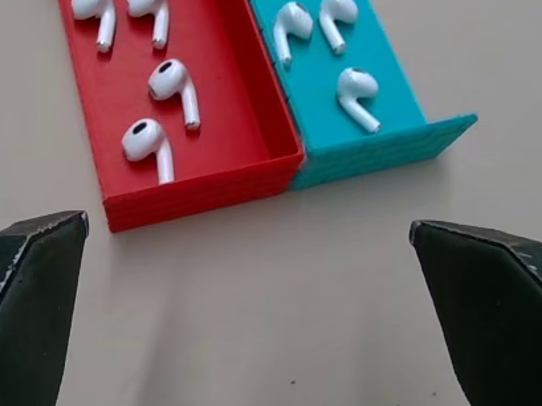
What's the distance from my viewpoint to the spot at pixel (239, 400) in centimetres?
17.7
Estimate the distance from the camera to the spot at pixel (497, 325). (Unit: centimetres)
8.0
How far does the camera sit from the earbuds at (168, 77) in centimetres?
20.9
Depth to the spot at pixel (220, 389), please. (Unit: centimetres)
17.7
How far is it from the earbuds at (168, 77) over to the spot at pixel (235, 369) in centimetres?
11.6
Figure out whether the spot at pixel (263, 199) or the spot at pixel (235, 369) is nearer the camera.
spot at pixel (235, 369)
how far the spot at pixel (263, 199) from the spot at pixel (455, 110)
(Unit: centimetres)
10.0
